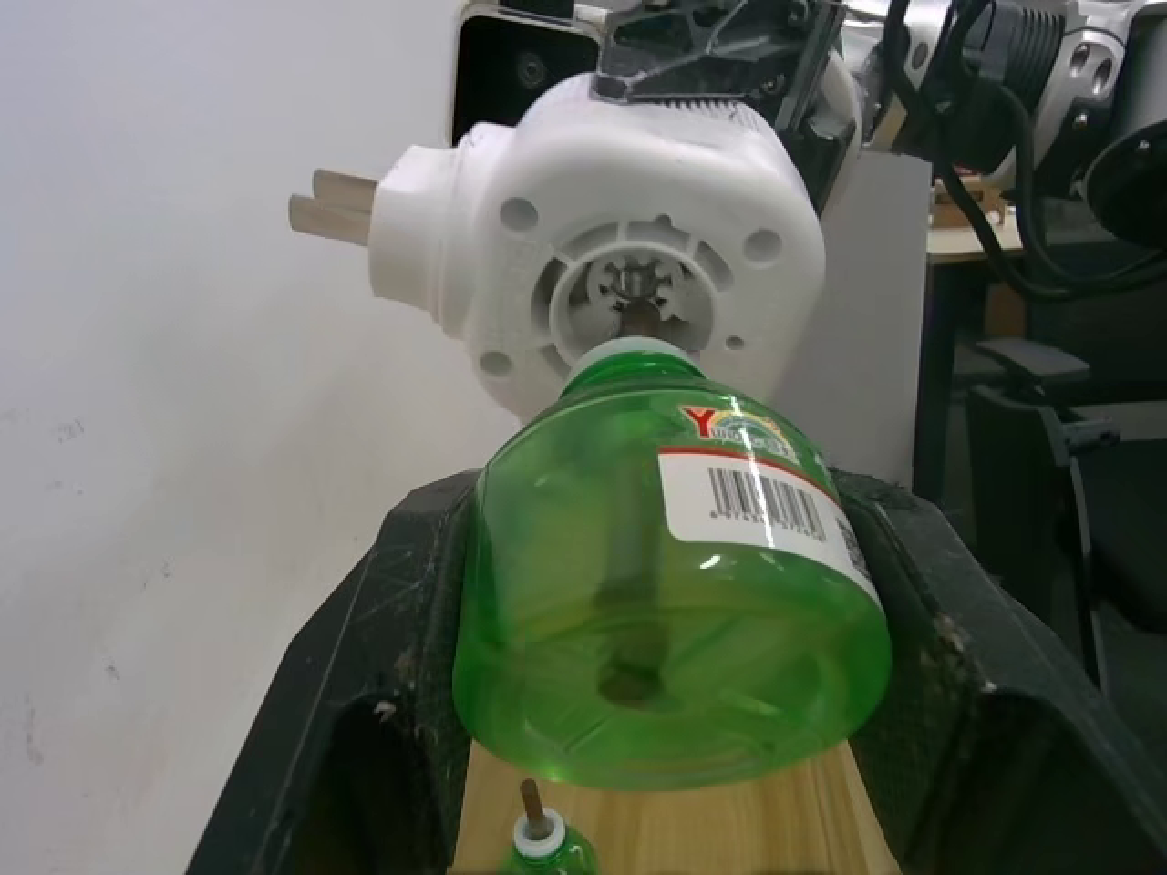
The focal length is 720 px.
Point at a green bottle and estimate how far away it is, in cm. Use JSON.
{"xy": [675, 627], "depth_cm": 6.3}
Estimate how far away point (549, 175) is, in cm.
10.3
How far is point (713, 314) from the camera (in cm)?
11.6
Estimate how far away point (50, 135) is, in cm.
21.6
